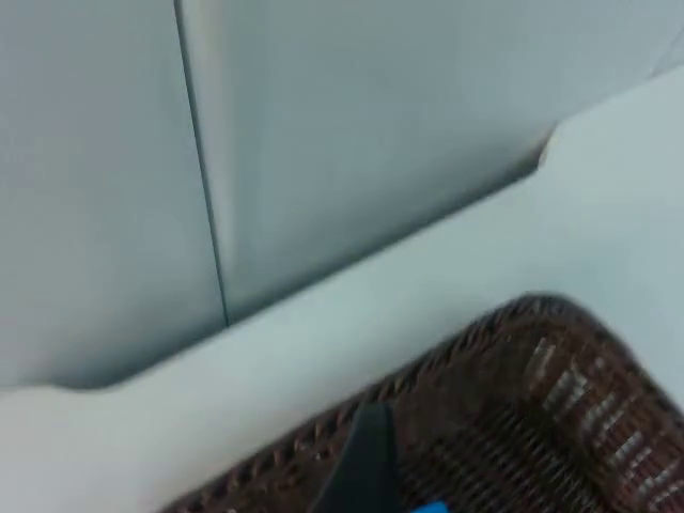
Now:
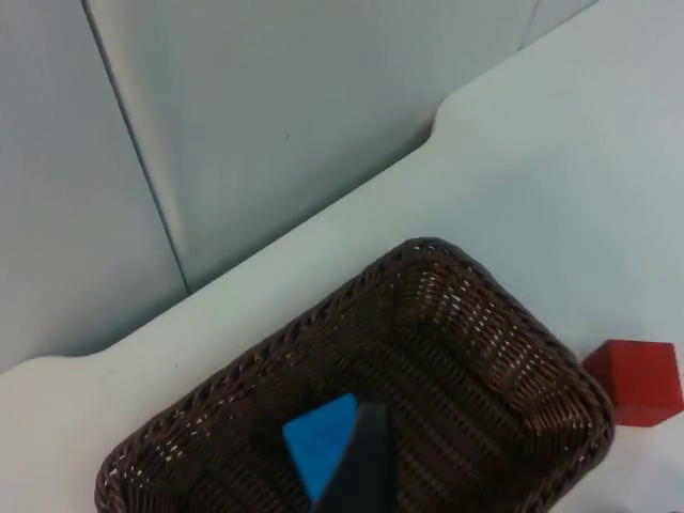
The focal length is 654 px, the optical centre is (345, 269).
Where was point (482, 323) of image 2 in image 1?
[614, 418]
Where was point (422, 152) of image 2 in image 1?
[530, 186]
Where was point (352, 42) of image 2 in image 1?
[487, 31]
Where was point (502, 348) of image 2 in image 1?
[639, 457]
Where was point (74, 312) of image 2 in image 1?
[82, 334]
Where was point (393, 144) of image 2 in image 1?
[490, 173]
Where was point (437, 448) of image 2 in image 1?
out of view
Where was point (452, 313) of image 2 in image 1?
[572, 399]
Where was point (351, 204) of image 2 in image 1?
[438, 239]
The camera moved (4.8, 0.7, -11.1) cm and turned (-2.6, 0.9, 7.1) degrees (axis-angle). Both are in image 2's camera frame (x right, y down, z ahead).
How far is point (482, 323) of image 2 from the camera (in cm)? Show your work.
Same point in image 1: (614, 418)
Lens distortion: small
With the camera's turn undone = (614, 418) rotated by (2.6, -0.9, -7.1) degrees = (614, 353)
Shift in x = 614 − 482 = 132 px
Pixels from centre = 614 − 345 = 269 px
Depth = (focal length × move right − pixels from centre × move ahead) ÷ shift = (654 × 4.8 − 269 × (-11.1)) ÷ 132 = (3139.2 − (-2985.9)) ÷ 132 = 6125.1 ÷ 132 = 46.4 cm
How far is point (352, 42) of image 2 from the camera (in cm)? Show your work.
Same point in image 1: (487, 31)
Lens distortion: small
With the camera's turn undone = (487, 31) rotated by (2.6, -0.9, -7.1) degrees = (446, -18)
Shift in x = 446 − 352 = 94 px
Pixels from centre = 446 − 345 = 101 px
Depth = (focal length × move right − pixels from centre × move ahead) ÷ shift = (654 × 4.8 − 101 × (-11.1)) ÷ 94 = (3139.2 − (-1121.1)) ÷ 94 = 4260.3 ÷ 94 = 45.3 cm
